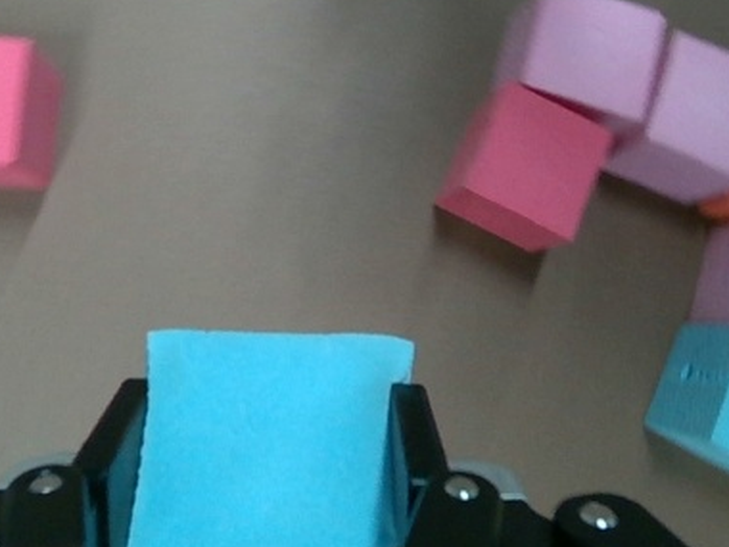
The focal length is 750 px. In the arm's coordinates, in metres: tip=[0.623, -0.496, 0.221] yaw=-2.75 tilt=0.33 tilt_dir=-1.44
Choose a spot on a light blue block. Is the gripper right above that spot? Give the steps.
Light blue block: pixel (259, 461)
Where the gripper would land: (271, 445)
Error right in the image ≈ -0.003 m
Error up in the image ≈ 0.000 m
Image right, in the arm's axes = (cos(yaw), sin(yaw)) = (cos(-2.75), sin(-2.75)) = (-0.924, -0.382)
Image up, in the arm's axes = (-sin(yaw), cos(yaw)) = (0.382, -0.924)
Move = error right · image right + error up · image up = -0.003 · (-0.924, -0.382) + 0.000 · (0.382, -0.924) = (0.003, 0.001) m
New position = tip + move = (0.623, -0.496) + (0.003, 0.001) = (0.626, -0.495) m
Length of the move = √(0.003² + 0.001²) = 0.003 m
Lined up (within 0.02 m)? 0.003 < 0.02, so yes
